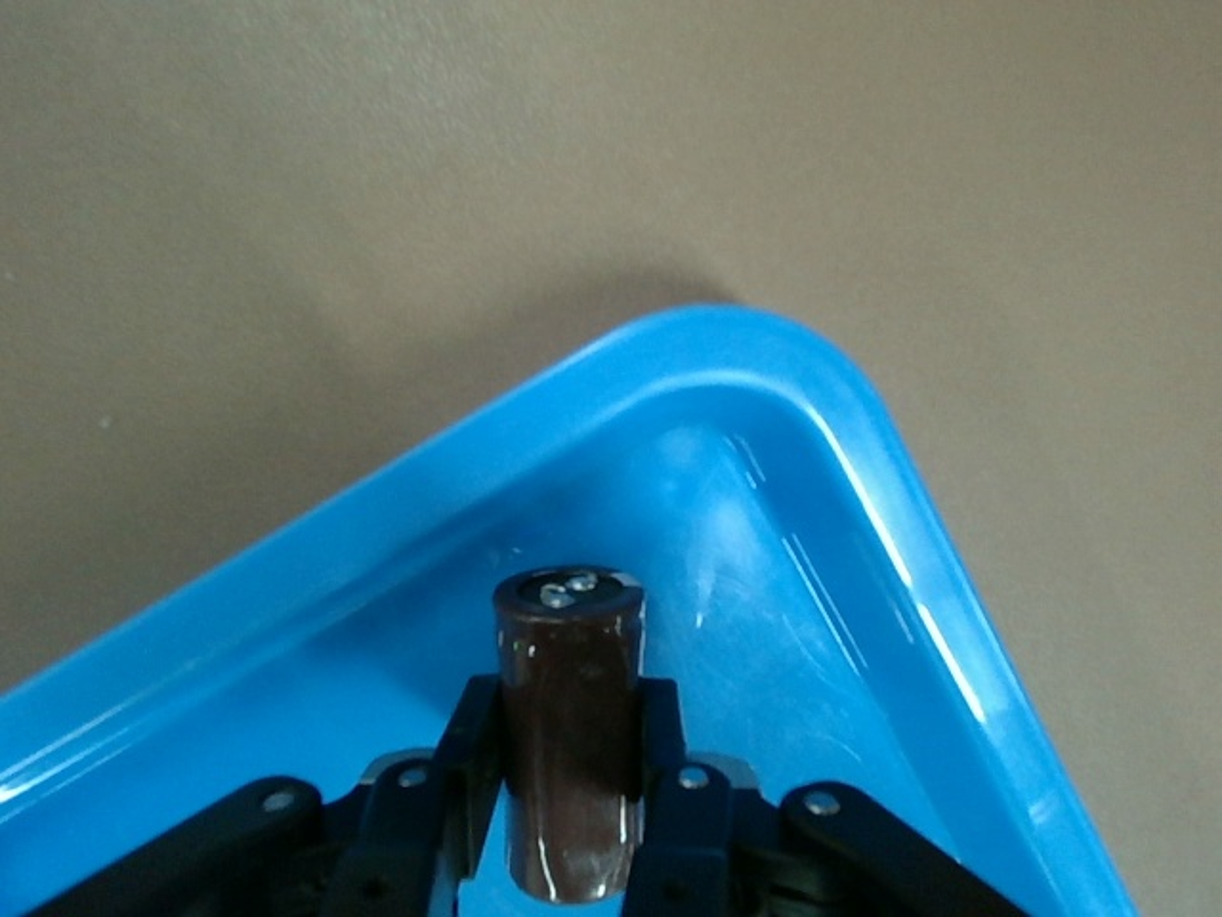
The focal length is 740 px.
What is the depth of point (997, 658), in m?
0.142
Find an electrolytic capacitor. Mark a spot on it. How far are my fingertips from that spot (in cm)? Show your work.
Where the fingertips would meet: pixel (570, 746), depth: about 16.4 cm
Electrolytic capacitor: pixel (569, 736), depth: about 14.0 cm
Ahead = object depth - fingertip depth = 14.0 - 16.4 = -2.4 cm
Right of the fingertips: about 0.1 cm
Down from the fingertips: about -1.1 cm
Total distance = sqrt(ahead^2 + right^2 + down^2) = sqrt((-2.4)^2 + 0.1^2 + (-1.1)^2) = 2.6 cm
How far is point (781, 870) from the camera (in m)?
0.106
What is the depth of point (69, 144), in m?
0.141
